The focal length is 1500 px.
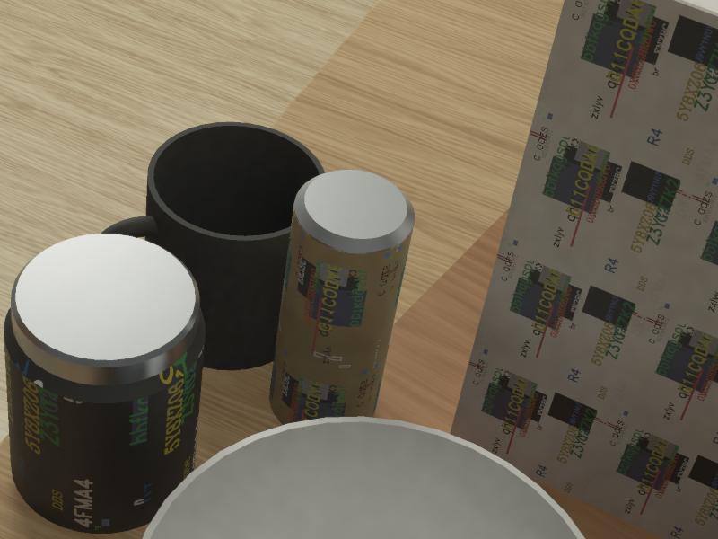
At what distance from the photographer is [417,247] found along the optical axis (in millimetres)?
836

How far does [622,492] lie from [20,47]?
142.9 centimetres

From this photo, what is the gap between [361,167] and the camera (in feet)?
2.885

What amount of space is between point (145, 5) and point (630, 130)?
1560 millimetres

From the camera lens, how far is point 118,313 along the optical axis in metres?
0.614

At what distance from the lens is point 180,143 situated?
29.19 inches

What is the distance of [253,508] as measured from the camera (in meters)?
0.642

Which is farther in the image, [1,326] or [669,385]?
[1,326]

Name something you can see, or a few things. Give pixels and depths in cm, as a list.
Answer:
- jar (102, 381): 60.1 cm

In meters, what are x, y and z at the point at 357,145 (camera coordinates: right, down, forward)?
(-0.001, -0.073, 0.893)

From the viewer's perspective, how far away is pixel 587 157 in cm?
59.8

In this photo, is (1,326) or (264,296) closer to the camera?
(264,296)

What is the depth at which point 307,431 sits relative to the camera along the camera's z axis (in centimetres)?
63.6

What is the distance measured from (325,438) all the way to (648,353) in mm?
144

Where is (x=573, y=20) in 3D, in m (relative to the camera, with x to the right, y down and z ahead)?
(0.081, -0.093, 0.563)

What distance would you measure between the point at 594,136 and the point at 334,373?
17.4cm

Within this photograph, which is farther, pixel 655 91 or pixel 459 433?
pixel 459 433

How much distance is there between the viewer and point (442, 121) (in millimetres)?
921
